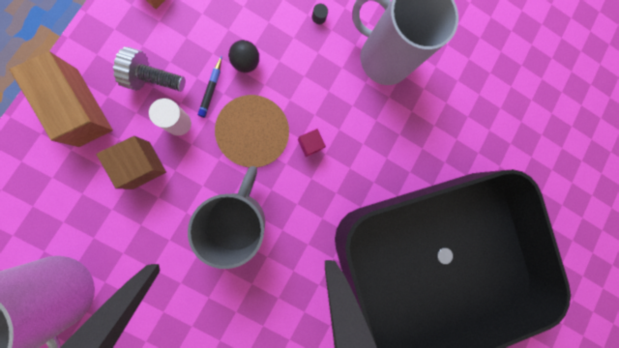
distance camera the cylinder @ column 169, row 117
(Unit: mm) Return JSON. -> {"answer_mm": 332}
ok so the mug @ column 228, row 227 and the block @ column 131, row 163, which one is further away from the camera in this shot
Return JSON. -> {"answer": "mug"}
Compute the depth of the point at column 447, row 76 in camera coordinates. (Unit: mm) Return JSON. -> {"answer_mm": 436}
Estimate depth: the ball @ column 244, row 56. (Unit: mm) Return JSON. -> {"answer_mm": 359}
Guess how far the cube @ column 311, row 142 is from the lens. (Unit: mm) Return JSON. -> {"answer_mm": 376}
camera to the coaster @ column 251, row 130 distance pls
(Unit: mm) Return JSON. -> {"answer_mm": 389}
